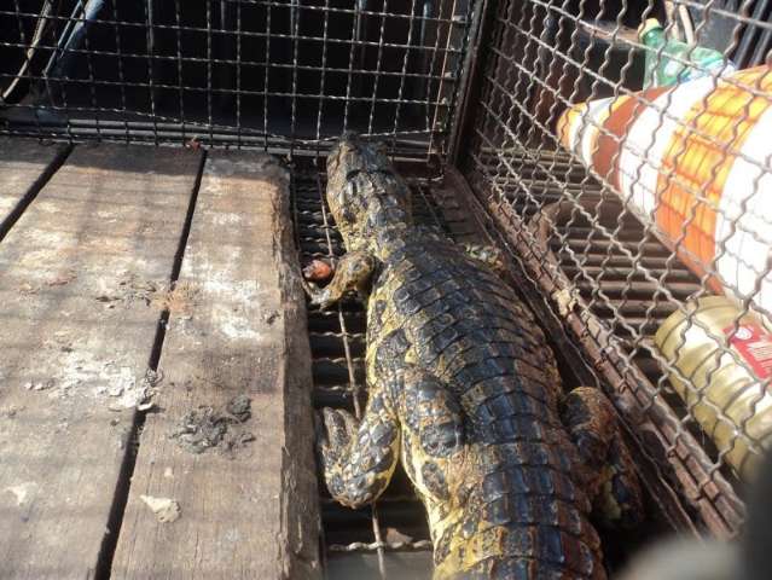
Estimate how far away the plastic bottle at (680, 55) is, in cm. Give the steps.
Endpoints: (644, 67), (735, 67)
True size ≈ 18.9 cm
Size in the image = 735 − 644 = 91 px
Focal length ≈ 670 px
Depth = focal length × true size ÷ size in the image = 670 × 18.9 ÷ 91 = 139.2 cm
